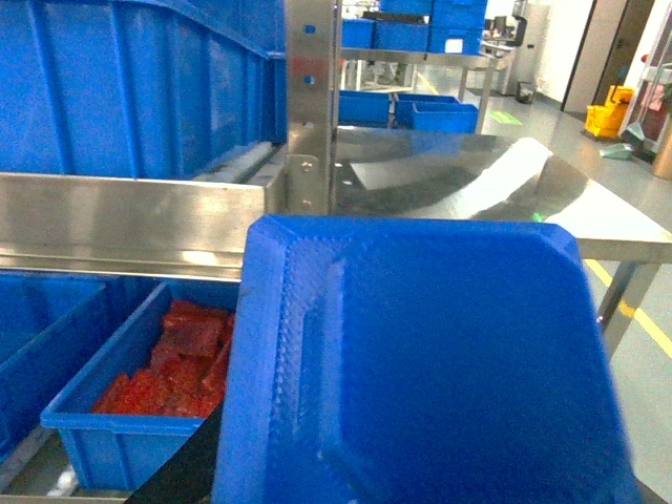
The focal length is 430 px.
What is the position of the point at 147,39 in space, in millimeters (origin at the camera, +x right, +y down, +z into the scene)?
(-165, -186, 350)

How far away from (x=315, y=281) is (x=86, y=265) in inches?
17.14

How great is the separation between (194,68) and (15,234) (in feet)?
0.785

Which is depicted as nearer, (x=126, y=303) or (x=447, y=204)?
(x=447, y=204)

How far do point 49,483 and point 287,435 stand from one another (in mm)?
889

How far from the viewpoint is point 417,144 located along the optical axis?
1055 mm

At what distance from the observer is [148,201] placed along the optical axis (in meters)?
0.392

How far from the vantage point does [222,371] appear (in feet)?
2.861

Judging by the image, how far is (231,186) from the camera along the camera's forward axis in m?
0.392

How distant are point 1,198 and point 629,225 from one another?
84.3 cm

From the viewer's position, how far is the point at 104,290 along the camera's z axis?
1031mm

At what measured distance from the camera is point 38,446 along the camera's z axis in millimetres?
759

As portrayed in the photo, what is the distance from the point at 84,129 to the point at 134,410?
1.761 ft

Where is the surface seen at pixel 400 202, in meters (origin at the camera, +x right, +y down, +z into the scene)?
(0.094, -0.106, 0.736)

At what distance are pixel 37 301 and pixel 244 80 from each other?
0.816 meters

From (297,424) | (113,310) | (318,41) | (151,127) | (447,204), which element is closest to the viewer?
(297,424)

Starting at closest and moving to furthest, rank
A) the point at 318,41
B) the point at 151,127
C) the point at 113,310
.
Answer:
1. the point at 151,127
2. the point at 318,41
3. the point at 113,310

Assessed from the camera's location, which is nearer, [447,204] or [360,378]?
[360,378]

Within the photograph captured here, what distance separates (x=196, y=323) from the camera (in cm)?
99.5

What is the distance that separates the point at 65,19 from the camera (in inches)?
13.36

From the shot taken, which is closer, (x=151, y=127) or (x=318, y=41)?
(x=151, y=127)

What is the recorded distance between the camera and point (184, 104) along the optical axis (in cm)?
41.6

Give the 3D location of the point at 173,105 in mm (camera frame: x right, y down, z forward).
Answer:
(-159, -146, 391)
